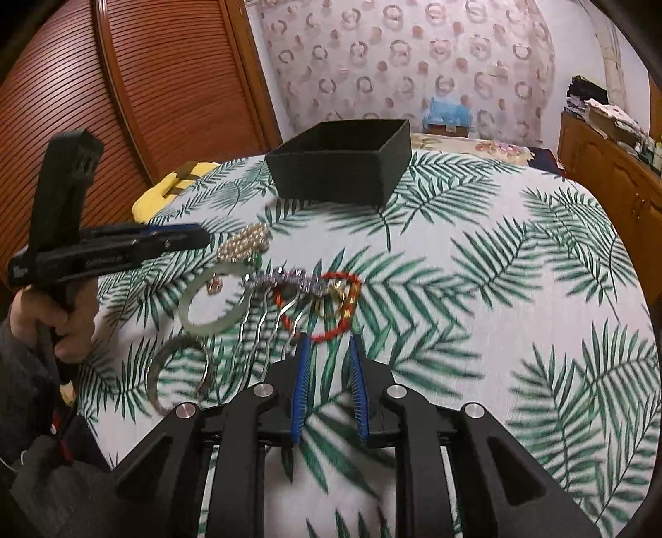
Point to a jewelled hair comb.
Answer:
(277,290)

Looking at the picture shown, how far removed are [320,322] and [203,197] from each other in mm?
324

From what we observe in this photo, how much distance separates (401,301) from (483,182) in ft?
0.632

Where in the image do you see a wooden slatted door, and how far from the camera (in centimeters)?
[144,103], 58.3 centimeters

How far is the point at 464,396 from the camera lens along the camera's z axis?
10.7 centimetres

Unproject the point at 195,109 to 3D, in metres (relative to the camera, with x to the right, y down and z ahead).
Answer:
(-0.585, -0.741, 0.819)

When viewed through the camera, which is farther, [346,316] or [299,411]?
[346,316]

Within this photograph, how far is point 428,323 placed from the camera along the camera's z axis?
142mm

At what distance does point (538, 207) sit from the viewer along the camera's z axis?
7.43 inches

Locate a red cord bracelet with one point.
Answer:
[331,303]

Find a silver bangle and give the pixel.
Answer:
(177, 377)

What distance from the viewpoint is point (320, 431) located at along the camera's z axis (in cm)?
11.2

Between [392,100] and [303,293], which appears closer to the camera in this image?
[303,293]

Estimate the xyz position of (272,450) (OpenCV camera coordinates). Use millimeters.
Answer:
(-30, 89, 108)

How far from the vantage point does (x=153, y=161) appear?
720 mm

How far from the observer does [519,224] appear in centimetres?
17.9

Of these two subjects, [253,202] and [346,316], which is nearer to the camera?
[346,316]

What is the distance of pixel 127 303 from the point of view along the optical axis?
22.0 centimetres

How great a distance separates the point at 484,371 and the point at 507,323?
37mm

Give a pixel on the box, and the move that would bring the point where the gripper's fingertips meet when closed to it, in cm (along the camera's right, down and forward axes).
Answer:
[343,166], offset (1.1, -13.8, 8.3)

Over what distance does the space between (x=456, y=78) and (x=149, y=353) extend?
7.185ft

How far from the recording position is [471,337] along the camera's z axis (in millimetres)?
128
